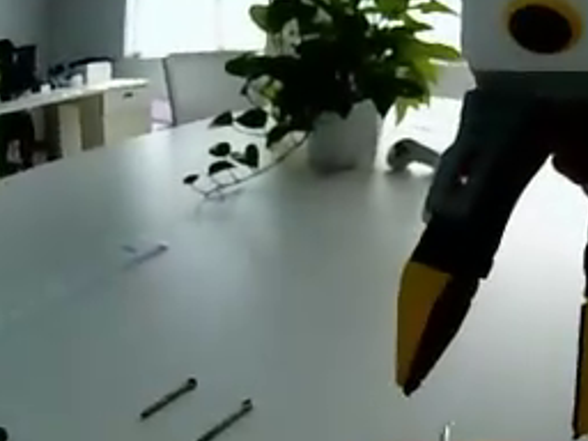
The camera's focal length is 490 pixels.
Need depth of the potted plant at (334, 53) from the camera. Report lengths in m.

That's 0.773 m.

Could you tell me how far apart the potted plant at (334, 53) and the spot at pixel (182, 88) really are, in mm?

roughly 982 mm

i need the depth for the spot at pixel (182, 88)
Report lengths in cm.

162.2 cm or so.

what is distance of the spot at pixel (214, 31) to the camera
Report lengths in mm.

Its depth is about 3397 mm.

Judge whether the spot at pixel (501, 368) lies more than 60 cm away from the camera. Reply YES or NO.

NO

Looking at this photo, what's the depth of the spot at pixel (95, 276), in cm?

About 50.4 cm from the camera.

